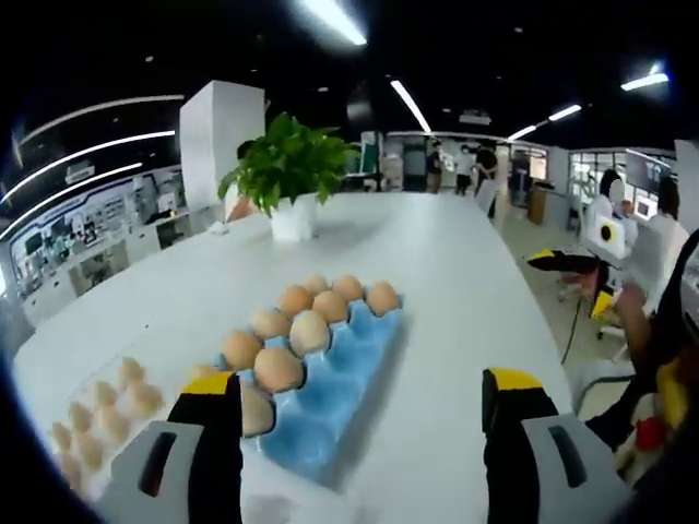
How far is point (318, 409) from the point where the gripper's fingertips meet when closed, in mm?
68

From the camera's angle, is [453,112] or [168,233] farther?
[453,112]

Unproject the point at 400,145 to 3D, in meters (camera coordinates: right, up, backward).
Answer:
(1.218, 3.419, -5.825)

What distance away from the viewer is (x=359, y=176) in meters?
1.624

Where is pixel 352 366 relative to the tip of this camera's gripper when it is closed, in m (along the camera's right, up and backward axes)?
(-0.002, -0.036, -0.065)

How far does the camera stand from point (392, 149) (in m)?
5.946

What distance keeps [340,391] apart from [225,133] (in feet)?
11.382

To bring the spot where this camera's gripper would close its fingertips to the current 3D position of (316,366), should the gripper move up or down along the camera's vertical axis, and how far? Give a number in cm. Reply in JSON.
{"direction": "down", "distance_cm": 3.4}

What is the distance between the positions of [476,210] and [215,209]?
296.6cm

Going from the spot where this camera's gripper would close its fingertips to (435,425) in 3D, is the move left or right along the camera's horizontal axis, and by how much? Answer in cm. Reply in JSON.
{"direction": "right", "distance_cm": 6.8}

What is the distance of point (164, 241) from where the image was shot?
7.945 feet

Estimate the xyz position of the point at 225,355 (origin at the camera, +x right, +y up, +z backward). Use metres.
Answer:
(-0.124, -0.083, -0.182)

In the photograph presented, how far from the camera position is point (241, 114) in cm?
253.8

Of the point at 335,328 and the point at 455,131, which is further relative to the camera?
the point at 455,131

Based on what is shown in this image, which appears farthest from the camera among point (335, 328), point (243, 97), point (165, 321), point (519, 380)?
point (243, 97)

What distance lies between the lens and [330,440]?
12.7cm

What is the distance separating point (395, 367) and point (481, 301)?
18.3 cm

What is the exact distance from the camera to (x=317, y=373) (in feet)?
0.580

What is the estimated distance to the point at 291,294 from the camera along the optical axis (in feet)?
0.878

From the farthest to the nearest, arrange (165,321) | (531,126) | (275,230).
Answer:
(531,126) > (275,230) > (165,321)

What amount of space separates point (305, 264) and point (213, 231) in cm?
64.3

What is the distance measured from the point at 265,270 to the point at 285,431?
1.253 feet

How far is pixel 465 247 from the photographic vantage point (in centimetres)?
53.4

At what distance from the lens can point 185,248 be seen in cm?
69.2

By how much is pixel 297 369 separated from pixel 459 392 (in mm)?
150

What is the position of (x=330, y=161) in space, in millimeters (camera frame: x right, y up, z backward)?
(-71, 281, -567)
